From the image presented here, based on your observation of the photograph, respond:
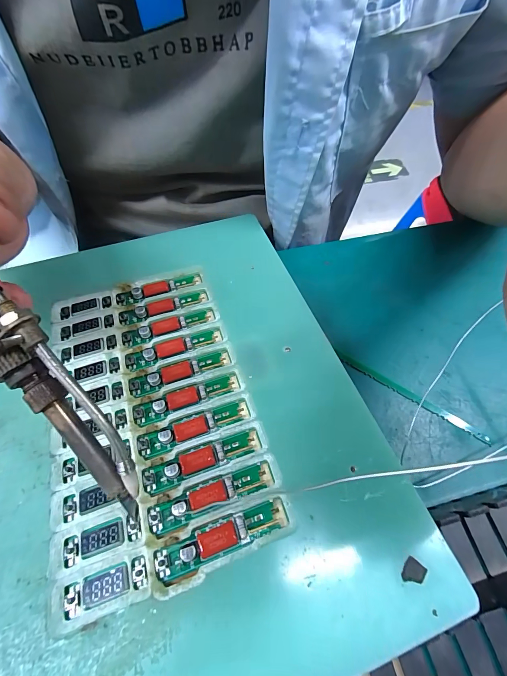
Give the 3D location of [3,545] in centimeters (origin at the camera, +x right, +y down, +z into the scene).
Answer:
(-10.4, 8.6, 13.0)

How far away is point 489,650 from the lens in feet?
0.48

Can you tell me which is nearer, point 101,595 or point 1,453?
point 101,595

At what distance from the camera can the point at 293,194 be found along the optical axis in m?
0.22

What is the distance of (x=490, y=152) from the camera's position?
0.631 feet

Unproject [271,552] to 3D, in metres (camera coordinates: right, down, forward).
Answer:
(0.008, 0.088, 0.128)

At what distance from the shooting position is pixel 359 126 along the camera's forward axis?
8.07 inches

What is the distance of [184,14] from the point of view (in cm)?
16.0

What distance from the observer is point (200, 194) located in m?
0.27

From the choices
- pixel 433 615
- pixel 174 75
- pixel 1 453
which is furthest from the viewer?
pixel 174 75

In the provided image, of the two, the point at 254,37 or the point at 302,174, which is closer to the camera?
the point at 254,37

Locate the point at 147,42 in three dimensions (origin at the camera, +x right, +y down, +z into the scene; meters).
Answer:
(-0.057, -0.157, 0.166)

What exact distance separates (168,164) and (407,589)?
277 millimetres

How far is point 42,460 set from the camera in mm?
148

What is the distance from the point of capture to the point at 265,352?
18.2cm

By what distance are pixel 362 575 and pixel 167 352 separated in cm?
14.0

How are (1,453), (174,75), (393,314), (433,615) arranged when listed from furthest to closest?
(393,314), (174,75), (1,453), (433,615)

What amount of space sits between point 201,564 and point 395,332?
7.41 inches

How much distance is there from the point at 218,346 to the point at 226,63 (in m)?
0.16

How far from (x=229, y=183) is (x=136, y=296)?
12.2 centimetres

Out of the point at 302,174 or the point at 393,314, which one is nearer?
the point at 302,174

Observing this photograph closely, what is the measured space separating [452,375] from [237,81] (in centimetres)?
22.8

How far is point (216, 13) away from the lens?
0.16m
